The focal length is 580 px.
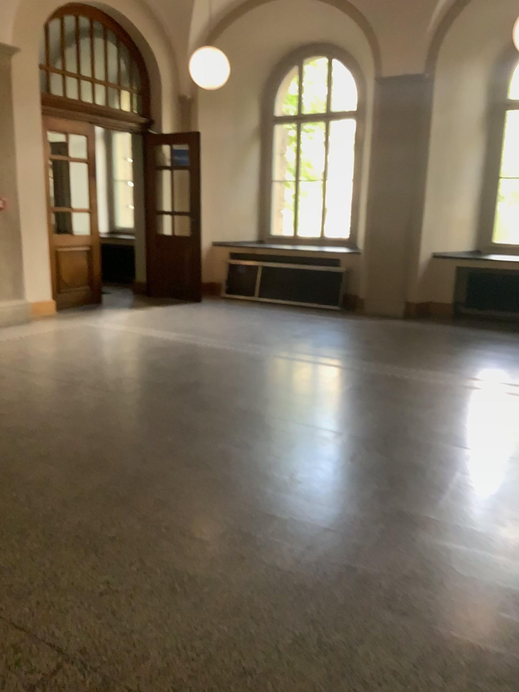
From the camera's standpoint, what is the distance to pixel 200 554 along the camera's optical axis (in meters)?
2.52

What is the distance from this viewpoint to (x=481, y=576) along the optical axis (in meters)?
2.42

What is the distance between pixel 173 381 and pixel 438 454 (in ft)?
7.37

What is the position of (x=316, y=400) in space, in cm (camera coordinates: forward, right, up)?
(456, 45, -48)

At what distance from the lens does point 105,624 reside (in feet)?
6.84

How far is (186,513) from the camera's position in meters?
2.85

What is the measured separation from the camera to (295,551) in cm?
256

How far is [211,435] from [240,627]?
5.88ft

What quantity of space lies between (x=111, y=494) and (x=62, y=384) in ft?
6.59

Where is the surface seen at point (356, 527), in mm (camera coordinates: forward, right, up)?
(2764, 468, -898)

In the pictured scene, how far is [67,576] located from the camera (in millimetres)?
2346

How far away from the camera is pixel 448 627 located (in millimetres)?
2111

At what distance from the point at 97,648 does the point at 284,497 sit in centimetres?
128

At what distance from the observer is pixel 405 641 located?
2041 mm

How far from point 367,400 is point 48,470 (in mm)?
2461

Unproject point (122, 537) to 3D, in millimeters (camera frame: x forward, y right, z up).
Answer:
(2619, -616, -899)

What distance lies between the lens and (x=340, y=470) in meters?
3.36
